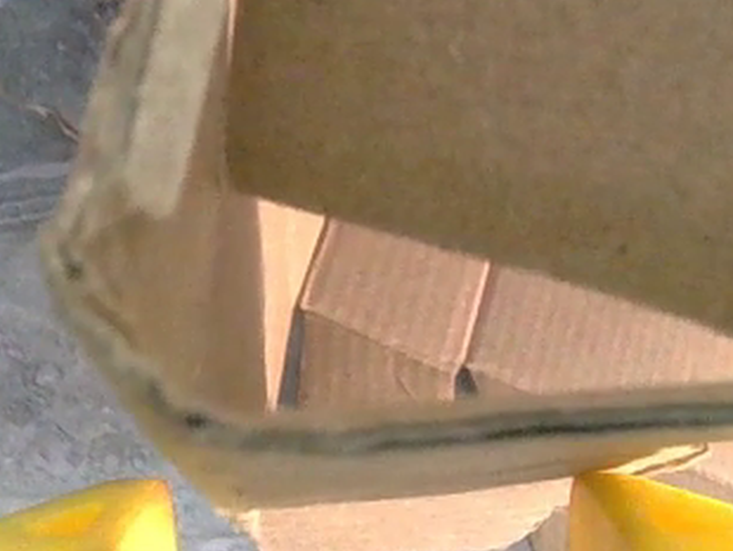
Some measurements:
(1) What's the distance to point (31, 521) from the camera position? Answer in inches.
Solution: 3.2 in.
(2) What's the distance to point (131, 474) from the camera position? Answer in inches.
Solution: 6.6 in.
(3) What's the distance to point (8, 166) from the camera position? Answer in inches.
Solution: 6.5 in.
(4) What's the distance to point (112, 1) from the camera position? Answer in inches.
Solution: 7.0 in.
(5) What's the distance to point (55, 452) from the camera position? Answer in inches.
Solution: 6.4 in.
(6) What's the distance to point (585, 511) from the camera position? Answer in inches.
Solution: 3.5 in.
